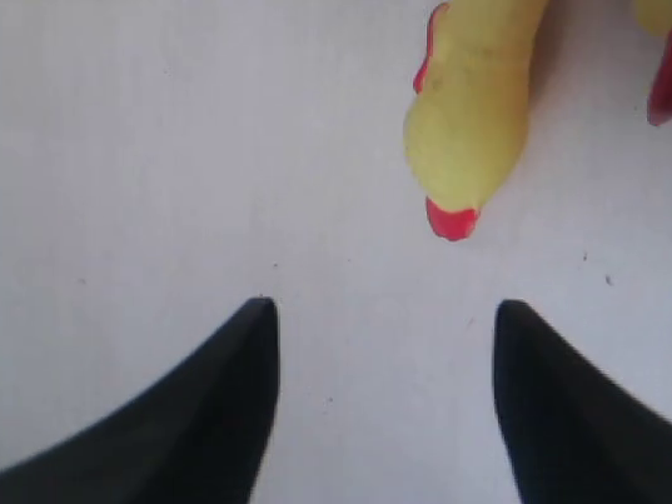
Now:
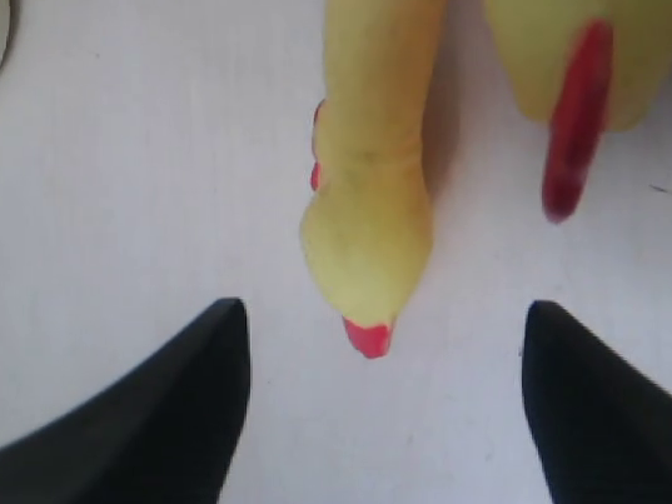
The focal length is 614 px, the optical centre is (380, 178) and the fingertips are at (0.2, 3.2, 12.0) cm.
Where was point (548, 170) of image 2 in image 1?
[663, 71]
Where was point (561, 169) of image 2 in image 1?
out of view
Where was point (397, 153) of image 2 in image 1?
[511, 53]
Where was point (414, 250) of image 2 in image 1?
[510, 147]
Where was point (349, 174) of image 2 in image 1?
[465, 69]
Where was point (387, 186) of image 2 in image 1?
[497, 84]
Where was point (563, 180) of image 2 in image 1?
out of view
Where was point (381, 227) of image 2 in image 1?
[485, 121]
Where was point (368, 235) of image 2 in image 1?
[472, 126]
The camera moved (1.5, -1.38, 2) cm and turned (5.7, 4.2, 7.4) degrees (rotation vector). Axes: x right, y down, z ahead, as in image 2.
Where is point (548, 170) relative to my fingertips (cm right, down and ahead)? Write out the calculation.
In image 1: (663, 71)
Lens distortion: small
With the camera's turn undone = (663, 71) rotated by (-5.7, -4.2, -7.4) degrees = (595, 104)
Disparity in y = 104 - 170 = -66 px
Pixels from centre = 104 - 178 = -74 px
Depth = (focal length * move down - pixels from centre * move ahead) / disparity = (614 * (-1.38) - (-74) * 2) / (-66) = (-847.32 - (-148)) / (-66) = -699.32 / (-66) = 10.6 cm
Right of the camera = (x - centre x) * depth / focal length = (548 - 380) * 10.6 / 614 = 2.9 cm
Down from the camera = (y - centre y) * depth / focal length = (170 - 178) * 10.6 / 614 = -0.1 cm
From the fingertips = (right, down, depth) - fingertips = (2.9, -0.1, 10.6) - (0.2, 3.2, 12.0) = (2.7, -3.3, -1.4) cm
Between the fingers? no
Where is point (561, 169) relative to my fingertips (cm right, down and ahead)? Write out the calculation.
In image 1: out of view, so can't triangulate
Estimated depth ~ 10.7 cm
Right of the camera = (x - centre x) * depth / focal length = (561 - 380) * 10.7 / 614 = 3.2 cm
Down from the camera = (y - centre y) * depth / focal length = (169 - 178) * 10.7 / 614 = -0.2 cm
From the fingertips = (right, down, depth) - fingertips = (3.2, -0.2, 10.7) - (0.2, 3.2, 12.0) = (3.0, -3.4, -1.3) cm
Between the fingers? no
